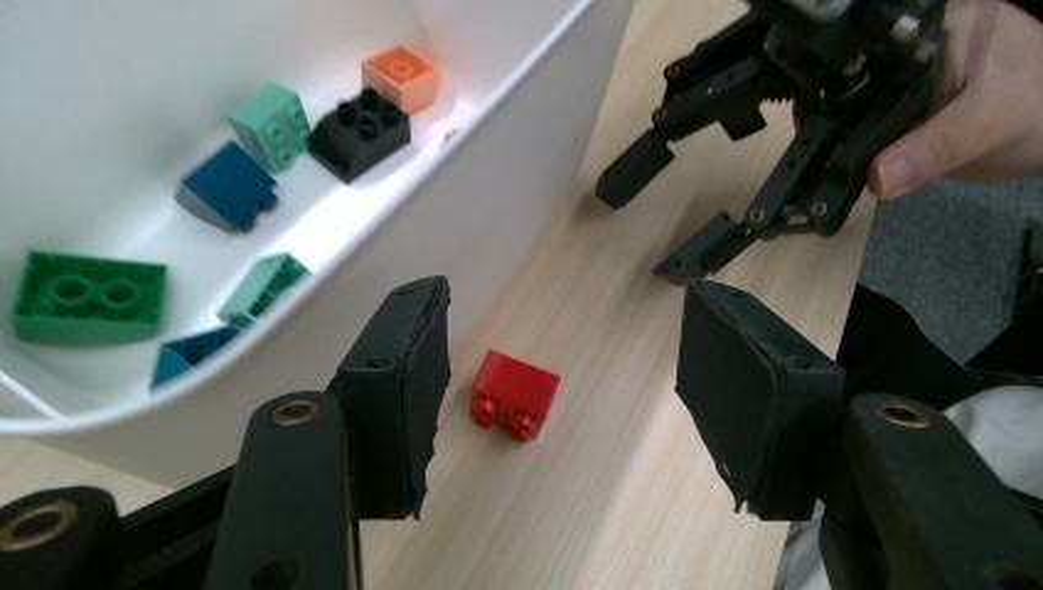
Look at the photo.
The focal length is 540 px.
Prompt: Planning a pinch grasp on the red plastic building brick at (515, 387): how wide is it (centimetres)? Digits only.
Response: 3.0

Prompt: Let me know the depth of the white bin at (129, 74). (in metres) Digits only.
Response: 0.225

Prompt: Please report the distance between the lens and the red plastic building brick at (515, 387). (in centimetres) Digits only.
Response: 21.1

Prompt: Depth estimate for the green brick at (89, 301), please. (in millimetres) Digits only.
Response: 216

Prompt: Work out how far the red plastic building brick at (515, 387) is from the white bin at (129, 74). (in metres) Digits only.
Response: 0.210

